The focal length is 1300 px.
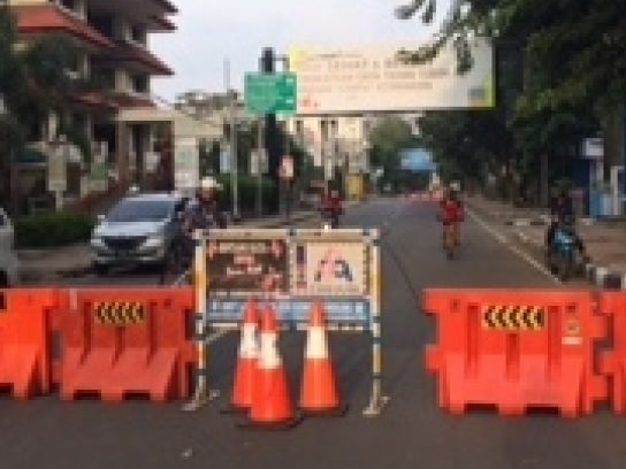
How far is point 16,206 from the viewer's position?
3907 cm

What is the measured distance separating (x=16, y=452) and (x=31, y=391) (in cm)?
210

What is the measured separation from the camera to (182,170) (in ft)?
151

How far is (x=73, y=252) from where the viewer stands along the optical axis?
32.0 meters

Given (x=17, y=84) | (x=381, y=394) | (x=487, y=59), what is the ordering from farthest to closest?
(x=487, y=59), (x=17, y=84), (x=381, y=394)

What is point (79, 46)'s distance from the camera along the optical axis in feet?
182

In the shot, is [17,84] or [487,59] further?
[487,59]

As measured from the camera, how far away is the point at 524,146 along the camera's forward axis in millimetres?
60335

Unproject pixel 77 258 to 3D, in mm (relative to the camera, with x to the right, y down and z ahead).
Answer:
(-5412, 544, 29872)

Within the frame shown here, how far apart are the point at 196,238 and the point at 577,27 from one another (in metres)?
15.8

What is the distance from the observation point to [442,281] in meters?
21.3

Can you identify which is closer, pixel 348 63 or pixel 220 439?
pixel 220 439

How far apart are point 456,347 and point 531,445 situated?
54.8 inches

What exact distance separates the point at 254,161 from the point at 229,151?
1540 millimetres

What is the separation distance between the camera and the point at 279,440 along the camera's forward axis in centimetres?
845

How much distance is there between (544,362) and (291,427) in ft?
6.29

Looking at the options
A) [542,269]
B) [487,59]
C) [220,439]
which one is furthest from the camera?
[487,59]

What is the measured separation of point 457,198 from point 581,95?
4.75 metres

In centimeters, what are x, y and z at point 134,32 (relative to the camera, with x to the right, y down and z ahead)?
(-970, -1095, 7068)

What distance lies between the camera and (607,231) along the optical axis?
122 ft

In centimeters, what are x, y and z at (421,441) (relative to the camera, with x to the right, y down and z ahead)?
(70, 134, 833)

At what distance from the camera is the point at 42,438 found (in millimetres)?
8666

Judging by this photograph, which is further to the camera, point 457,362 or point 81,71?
point 81,71
